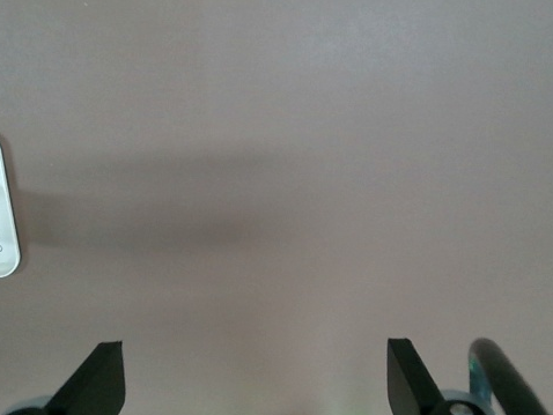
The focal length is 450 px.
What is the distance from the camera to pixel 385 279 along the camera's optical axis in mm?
660

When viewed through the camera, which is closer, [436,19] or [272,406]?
[436,19]

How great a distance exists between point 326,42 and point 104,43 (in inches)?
11.60

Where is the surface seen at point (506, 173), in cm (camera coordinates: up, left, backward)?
(4.7, -32.0, -61.2)

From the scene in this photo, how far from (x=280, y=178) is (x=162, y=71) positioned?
0.706ft

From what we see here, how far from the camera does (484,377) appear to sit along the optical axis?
0.159 metres

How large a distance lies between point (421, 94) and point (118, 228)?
0.465 metres

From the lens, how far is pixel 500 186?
61.7 centimetres

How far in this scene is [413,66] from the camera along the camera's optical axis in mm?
579

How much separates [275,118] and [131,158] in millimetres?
210

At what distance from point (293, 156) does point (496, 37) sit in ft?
1.015

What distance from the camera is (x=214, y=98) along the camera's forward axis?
23.62 inches

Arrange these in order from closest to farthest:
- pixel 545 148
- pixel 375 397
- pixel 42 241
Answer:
pixel 545 148, pixel 42 241, pixel 375 397

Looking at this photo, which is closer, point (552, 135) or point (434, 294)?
point (552, 135)

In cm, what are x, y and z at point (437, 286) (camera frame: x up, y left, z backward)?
(-11.5, -23.8, -66.0)

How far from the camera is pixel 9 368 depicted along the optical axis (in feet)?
2.371

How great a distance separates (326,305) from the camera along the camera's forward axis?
674 millimetres

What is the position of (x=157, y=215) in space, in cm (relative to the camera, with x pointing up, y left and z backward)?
(-1.1, 17.0, -64.6)

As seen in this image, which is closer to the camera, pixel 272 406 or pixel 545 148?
pixel 545 148

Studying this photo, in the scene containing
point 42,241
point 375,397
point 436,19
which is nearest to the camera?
point 436,19

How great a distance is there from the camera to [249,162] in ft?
2.037

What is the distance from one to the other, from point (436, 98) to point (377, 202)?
0.532ft

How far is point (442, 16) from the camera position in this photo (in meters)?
0.561
